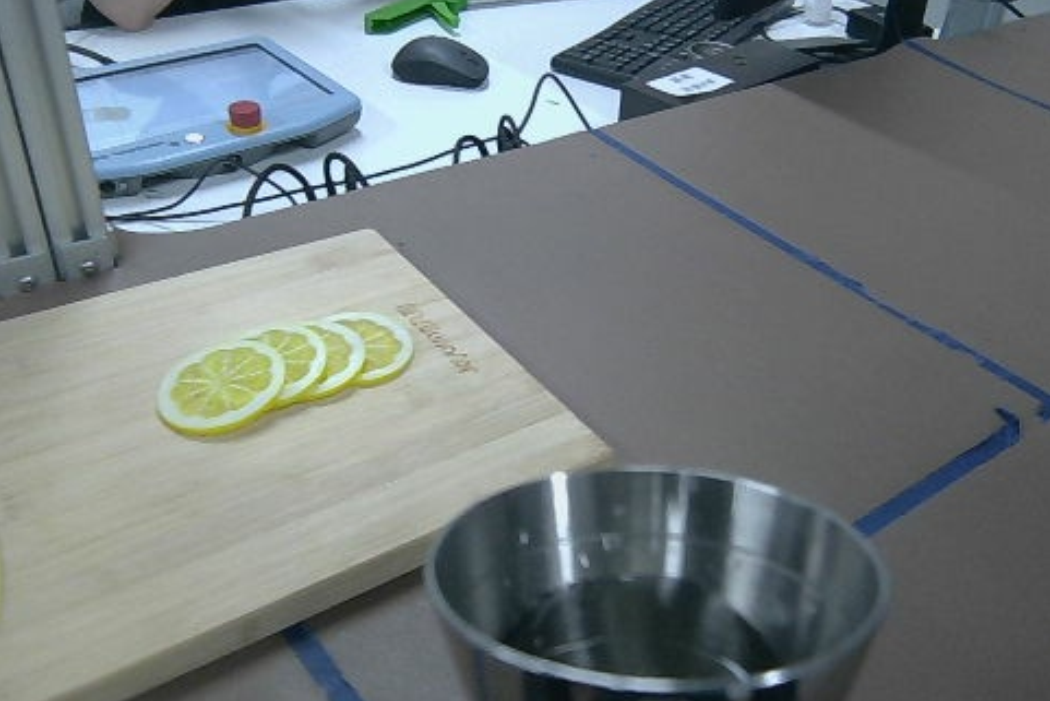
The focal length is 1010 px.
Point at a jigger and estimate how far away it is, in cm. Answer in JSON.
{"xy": [658, 625], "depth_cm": 13.4}
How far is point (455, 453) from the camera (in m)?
0.452
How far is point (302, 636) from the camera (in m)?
0.387
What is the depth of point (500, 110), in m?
1.065
